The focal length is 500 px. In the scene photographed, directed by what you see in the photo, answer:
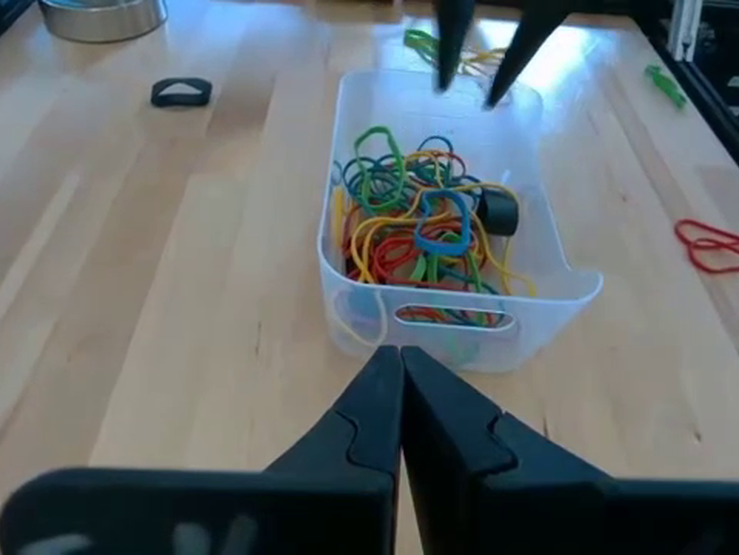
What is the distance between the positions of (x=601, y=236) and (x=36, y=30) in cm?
58.3

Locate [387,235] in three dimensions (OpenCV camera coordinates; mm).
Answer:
(11, -27, 326)

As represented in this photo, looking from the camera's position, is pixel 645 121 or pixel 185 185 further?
pixel 645 121

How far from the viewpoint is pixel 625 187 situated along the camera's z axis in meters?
0.426

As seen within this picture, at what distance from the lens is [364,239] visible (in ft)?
1.040

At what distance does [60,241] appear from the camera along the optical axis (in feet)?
1.061

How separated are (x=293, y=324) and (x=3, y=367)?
0.163 metres

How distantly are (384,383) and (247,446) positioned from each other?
0.191m

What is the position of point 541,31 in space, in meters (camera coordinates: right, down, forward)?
(0.080, -0.116, 0.240)

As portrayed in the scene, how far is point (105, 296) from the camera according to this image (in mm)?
299

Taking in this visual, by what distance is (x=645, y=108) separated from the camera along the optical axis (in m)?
0.512

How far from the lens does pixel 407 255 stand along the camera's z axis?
1.015 feet

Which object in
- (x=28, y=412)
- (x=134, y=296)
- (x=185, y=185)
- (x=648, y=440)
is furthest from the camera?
(x=185, y=185)

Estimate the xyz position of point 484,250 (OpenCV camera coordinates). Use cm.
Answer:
(7.5, -1.8, 33.4)

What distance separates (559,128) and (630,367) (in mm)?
252

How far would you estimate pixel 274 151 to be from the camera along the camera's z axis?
1.340 ft

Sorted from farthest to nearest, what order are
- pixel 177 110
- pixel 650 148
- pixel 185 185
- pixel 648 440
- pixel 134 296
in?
pixel 650 148, pixel 177 110, pixel 185 185, pixel 134 296, pixel 648 440

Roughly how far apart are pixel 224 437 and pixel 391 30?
495 millimetres

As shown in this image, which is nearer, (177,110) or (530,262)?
(530,262)

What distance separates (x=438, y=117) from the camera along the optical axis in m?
0.416

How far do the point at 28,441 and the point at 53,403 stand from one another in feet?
0.072

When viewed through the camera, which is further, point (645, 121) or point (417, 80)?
point (645, 121)

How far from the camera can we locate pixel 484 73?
0.522 metres
